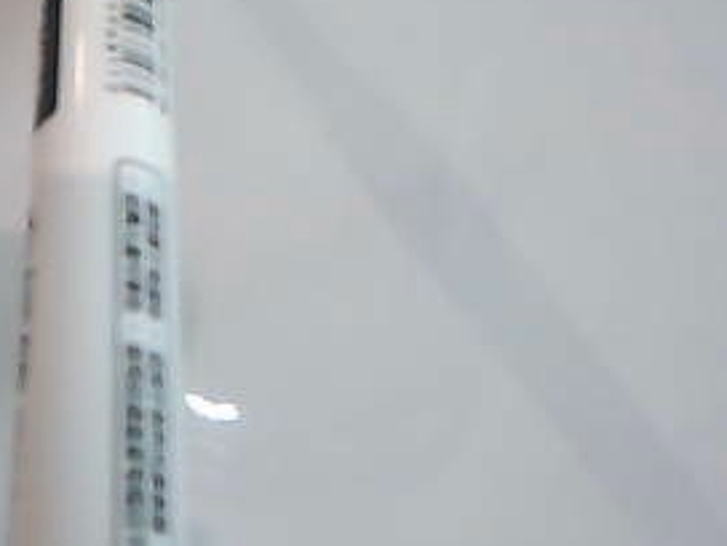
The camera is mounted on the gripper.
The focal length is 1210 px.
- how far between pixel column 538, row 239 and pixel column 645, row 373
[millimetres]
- Around 37 millimetres.
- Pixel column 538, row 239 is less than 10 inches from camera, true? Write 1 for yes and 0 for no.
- 1
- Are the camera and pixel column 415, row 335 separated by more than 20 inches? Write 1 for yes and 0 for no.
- 0
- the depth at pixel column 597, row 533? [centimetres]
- 26.2 centimetres or so.
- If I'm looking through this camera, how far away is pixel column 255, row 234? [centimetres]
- It's about 21.3 centimetres away.
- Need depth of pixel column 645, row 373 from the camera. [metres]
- The camera is 0.227 metres from pixel column 645, row 373.
